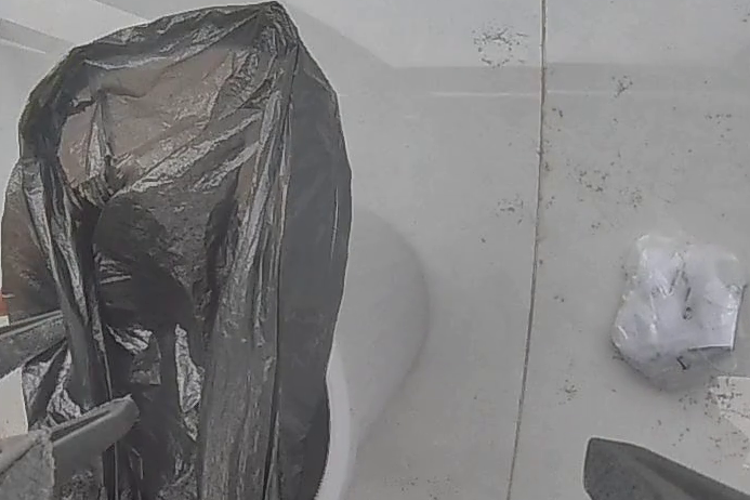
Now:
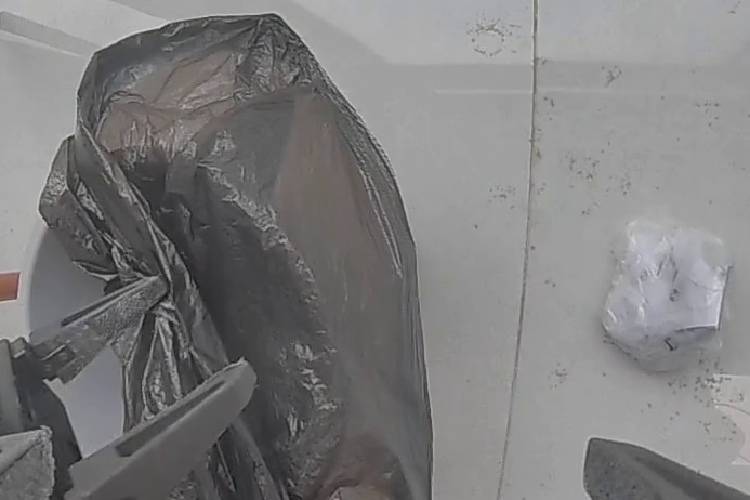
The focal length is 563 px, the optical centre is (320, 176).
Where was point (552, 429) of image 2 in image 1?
[561, 446]
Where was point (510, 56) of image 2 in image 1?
[517, 65]
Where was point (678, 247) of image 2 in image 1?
[690, 263]
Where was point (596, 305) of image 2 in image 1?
[606, 321]
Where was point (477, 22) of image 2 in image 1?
[483, 30]
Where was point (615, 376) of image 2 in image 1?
[625, 392]
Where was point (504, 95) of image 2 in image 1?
[512, 106]
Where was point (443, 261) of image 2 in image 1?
[449, 275]
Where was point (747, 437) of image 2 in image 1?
out of view
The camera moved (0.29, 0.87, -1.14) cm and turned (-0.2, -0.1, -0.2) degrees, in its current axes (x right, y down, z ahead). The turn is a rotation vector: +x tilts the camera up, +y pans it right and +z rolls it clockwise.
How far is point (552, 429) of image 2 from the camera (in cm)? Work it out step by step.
Same point in image 1: (561, 446)
Lens distortion: too large to triangulate
Estimated depth ≈ 42.1 cm
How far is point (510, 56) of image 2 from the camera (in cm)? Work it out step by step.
Same point in image 1: (517, 65)
Lens distortion: too large to triangulate
Estimated depth ≈ 44.0 cm
